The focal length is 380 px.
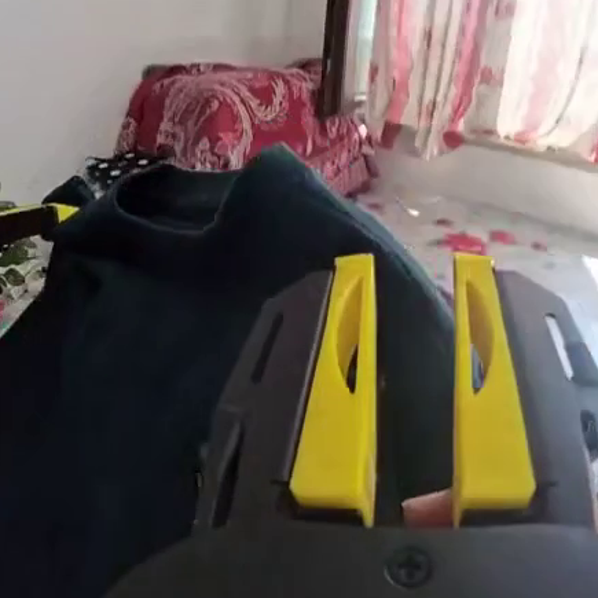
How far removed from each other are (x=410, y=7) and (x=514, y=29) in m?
0.52

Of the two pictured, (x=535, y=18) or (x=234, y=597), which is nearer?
(x=234, y=597)

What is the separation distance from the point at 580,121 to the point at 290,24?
1.65 metres

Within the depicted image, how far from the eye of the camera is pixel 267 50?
182.8 centimetres

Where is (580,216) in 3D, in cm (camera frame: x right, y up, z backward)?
(144.4, 41.5, -159.6)

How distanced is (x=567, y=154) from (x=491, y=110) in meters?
0.45

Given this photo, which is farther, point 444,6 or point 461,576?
point 444,6

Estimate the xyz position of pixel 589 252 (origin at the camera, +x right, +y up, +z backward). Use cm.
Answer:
(141.8, 21.3, -152.3)

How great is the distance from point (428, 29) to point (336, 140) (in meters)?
0.72

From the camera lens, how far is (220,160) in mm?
1253

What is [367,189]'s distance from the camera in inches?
76.97

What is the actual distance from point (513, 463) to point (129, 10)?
177.6cm

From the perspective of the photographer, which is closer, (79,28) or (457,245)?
(79,28)

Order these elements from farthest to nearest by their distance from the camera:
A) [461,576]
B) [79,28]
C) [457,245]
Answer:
[457,245] > [79,28] > [461,576]

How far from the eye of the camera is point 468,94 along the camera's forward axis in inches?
60.93

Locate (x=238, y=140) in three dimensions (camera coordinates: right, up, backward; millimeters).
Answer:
(-231, 547, -1298)

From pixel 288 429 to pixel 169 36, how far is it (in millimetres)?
1839

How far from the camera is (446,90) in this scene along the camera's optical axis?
1.56 m

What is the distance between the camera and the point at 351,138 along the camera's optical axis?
71.37 inches

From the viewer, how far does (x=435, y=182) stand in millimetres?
1894

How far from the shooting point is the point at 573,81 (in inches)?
49.64

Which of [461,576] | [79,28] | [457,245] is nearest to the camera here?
[461,576]

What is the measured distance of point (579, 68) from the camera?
1.21 m
